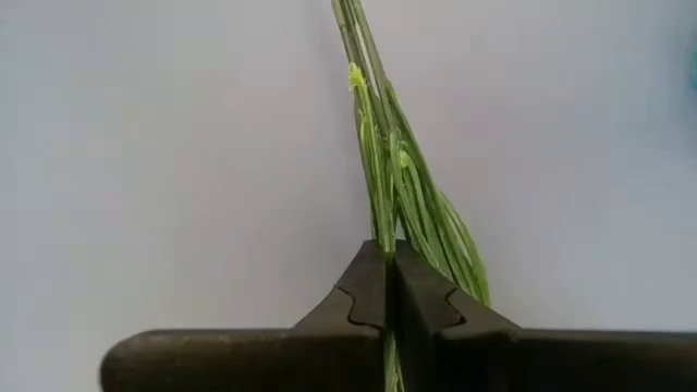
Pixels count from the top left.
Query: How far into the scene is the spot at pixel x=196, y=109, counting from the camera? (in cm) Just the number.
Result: 13.8
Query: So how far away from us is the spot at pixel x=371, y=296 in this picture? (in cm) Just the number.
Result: 6.9
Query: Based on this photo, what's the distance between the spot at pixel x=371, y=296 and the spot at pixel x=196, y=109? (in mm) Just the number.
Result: 109
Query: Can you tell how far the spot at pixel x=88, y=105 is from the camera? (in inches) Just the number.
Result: 5.4
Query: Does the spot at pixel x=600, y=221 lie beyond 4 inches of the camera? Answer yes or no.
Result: Yes
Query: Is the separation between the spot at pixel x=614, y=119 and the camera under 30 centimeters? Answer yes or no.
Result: Yes
